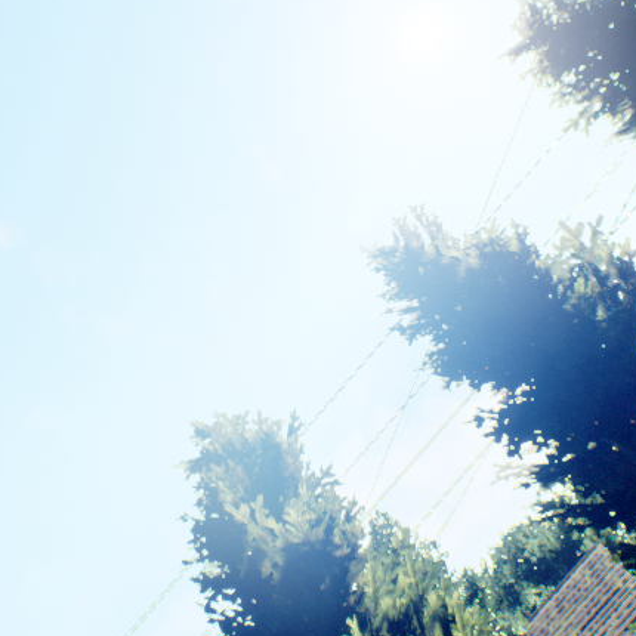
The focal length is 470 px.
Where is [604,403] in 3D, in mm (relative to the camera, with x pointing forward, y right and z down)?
(6185, 3565, 1027)

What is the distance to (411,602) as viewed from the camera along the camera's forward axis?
6929 millimetres

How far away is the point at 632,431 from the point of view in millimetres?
6306

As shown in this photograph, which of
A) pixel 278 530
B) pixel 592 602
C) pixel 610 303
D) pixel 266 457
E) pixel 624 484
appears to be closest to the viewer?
pixel 624 484

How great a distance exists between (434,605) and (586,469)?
2991 mm

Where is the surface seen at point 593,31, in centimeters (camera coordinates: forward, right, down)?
(899, 539, -563)

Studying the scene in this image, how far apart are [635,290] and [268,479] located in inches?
264

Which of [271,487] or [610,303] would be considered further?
[271,487]

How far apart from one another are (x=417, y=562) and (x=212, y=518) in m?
3.37

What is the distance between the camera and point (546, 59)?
9.33m

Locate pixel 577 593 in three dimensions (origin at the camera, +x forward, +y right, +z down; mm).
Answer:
(26114, 13177, 13890)

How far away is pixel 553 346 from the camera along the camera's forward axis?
20.5ft

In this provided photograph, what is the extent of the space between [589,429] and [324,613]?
4678mm

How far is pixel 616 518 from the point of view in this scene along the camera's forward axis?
6.04 meters

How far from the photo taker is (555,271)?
7660 mm

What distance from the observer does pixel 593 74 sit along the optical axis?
8175mm

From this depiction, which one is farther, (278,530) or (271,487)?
(271,487)

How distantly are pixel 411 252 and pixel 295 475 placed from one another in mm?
4852

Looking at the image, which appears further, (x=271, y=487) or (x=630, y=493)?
(x=271, y=487)

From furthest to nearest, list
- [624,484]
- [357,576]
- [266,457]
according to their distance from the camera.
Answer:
[266,457], [357,576], [624,484]

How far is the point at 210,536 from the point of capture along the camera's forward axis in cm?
839

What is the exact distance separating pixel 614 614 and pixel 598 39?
25681 millimetres

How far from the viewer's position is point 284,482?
30.7 feet
